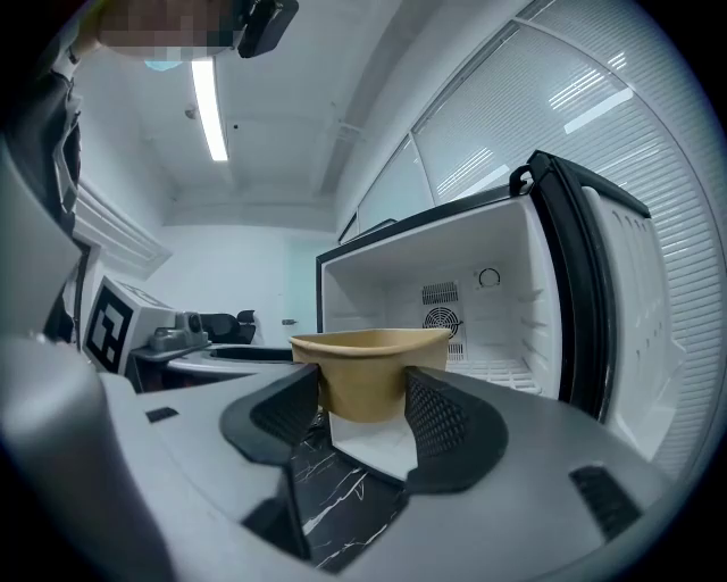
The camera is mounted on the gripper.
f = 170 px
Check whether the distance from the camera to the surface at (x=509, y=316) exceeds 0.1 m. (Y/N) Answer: Y.
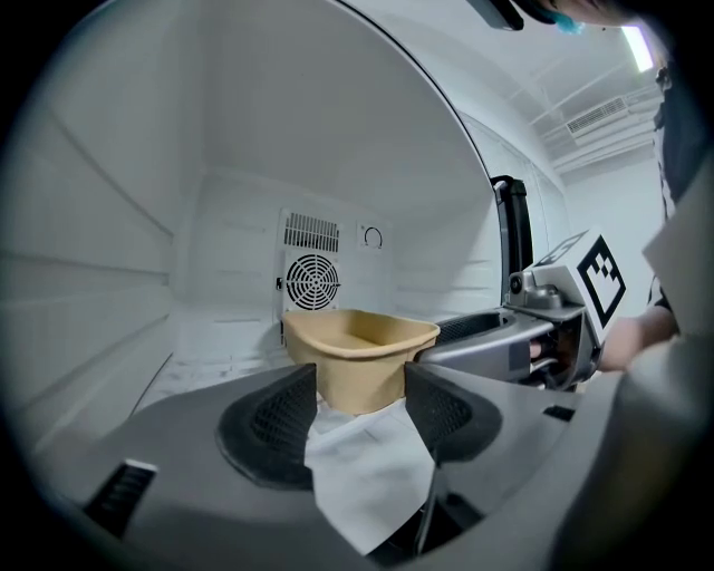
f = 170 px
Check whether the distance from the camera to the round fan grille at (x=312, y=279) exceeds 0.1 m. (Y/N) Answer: Y.
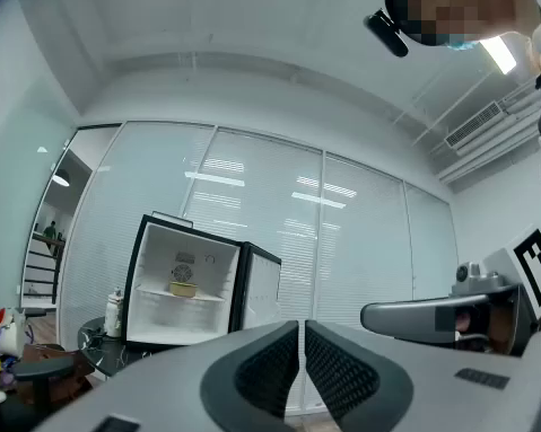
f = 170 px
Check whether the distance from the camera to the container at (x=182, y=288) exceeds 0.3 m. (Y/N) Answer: Y.
